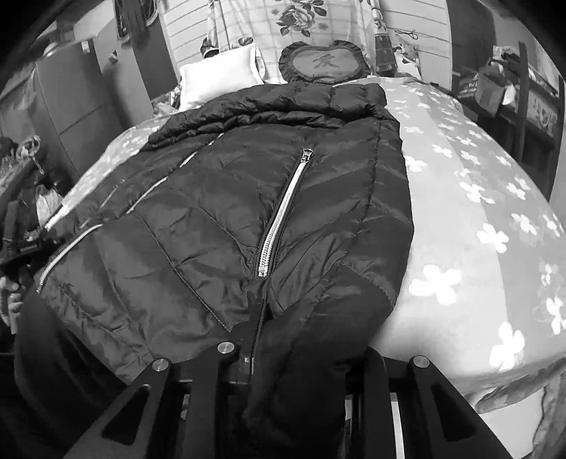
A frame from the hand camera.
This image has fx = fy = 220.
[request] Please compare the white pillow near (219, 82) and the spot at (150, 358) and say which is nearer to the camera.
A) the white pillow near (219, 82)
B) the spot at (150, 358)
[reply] B
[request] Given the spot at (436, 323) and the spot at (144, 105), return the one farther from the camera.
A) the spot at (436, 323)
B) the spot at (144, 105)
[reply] B
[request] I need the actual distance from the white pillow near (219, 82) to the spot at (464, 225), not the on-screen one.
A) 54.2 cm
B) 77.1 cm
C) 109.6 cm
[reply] C
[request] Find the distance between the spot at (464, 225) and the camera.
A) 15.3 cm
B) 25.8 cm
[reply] A
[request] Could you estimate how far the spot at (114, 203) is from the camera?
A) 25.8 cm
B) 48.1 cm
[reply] A
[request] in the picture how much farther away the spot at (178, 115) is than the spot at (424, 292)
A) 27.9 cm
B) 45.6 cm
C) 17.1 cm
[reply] A
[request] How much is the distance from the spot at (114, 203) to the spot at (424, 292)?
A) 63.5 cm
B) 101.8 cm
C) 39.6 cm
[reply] C
